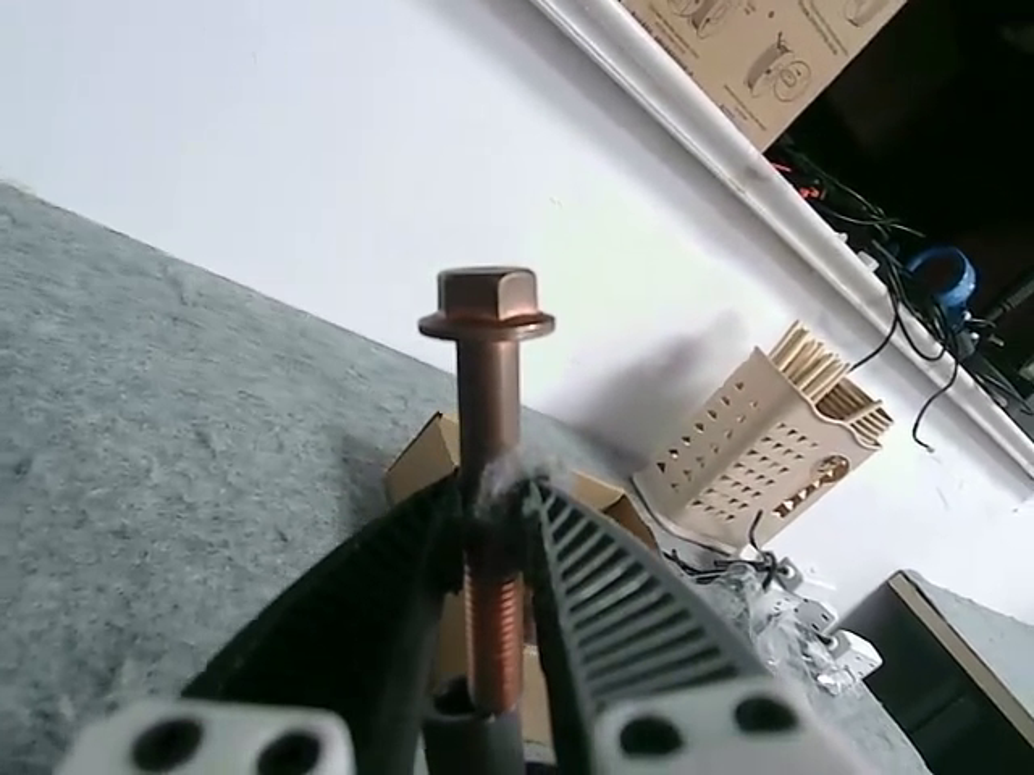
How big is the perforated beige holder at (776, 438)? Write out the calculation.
Actual size ~ 19.6 cm
Edge pixels: (678, 532), (841, 375)
Apparent size = sqrt((841 - 678)**2 + (532 - 375)**2) = 226 px
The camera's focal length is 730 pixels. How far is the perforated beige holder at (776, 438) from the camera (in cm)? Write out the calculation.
Distance from the camera = focal length * actual size / apparent size = 730 * 19.6 / 226 = 63.3 cm
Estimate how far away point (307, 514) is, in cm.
32.0
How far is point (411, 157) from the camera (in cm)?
44.4
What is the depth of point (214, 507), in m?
0.289
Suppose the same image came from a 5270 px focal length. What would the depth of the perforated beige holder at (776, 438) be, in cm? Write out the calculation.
Distance from the camera = focal length * actual size / apparent size = 5270 * 19.6 / 226 = 457.0 cm
